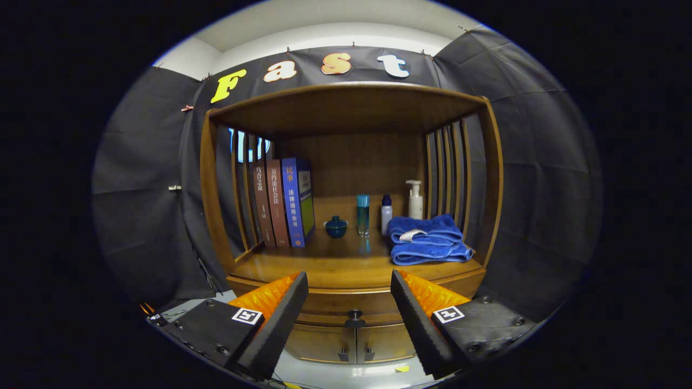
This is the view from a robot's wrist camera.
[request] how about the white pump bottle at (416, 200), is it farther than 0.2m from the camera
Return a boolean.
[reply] True
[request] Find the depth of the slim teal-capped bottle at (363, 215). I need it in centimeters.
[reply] That's 53cm.
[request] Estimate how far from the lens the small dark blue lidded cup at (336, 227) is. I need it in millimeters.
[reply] The small dark blue lidded cup at (336, 227) sits about 494mm away.
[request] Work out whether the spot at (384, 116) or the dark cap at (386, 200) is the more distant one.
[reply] Probably the dark cap at (386, 200).
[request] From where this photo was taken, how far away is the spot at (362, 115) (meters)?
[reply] The spot at (362, 115) sits about 0.40m away.
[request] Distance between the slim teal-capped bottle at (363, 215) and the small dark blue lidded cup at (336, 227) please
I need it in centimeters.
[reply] 9cm
